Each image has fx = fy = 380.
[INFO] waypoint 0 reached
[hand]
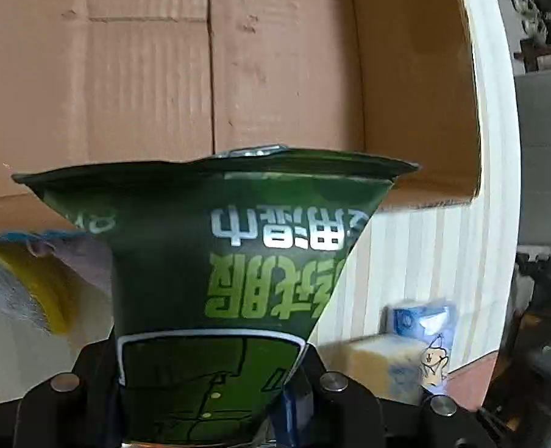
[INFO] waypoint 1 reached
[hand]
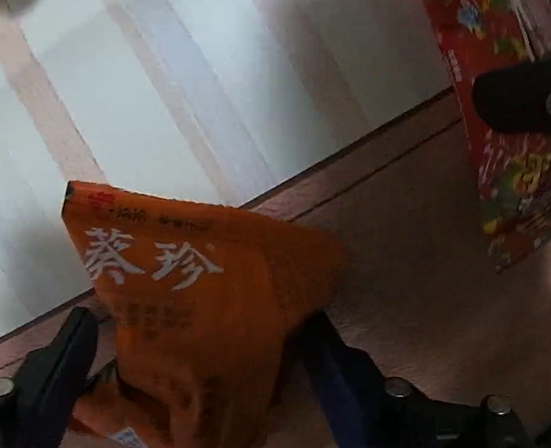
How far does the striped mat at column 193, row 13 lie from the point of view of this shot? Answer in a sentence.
Seen from the camera, the striped mat at column 193, row 13 lies at a depth of 118 millimeters.
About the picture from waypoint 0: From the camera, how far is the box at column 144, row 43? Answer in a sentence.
The picture puts the box at column 144, row 43 at a depth of 206 millimeters.
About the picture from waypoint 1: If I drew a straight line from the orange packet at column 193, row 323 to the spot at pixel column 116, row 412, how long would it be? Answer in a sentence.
Measured in 3D, the distance from the orange packet at column 193, row 323 to the spot at pixel column 116, row 412 is 42 millimeters.
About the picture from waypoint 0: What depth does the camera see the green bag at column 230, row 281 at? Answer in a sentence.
Along the camera's viewing axis, the green bag at column 230, row 281 is 64 millimeters out.
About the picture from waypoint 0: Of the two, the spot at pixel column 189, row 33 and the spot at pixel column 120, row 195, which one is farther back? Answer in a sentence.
Of the spot at pixel column 189, row 33 and the spot at pixel column 120, row 195, the more distant from the viewpoint is the spot at pixel column 189, row 33.
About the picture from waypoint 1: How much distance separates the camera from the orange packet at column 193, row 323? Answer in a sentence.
Looking through the camera, the orange packet at column 193, row 323 is about 98 millimeters away.
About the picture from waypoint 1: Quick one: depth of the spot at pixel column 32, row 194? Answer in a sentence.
From the lens, the spot at pixel column 32, row 194 is about 122 millimeters away.
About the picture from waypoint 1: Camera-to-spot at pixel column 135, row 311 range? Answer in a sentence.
Seen from the camera, the spot at pixel column 135, row 311 lies at a depth of 94 millimeters.
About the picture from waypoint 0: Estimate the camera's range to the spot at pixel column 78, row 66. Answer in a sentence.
The spot at pixel column 78, row 66 has a depth from the camera of 189 millimeters.
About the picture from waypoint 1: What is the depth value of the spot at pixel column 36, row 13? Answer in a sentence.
From where the picture was taken, the spot at pixel column 36, row 13 is about 108 millimeters away.
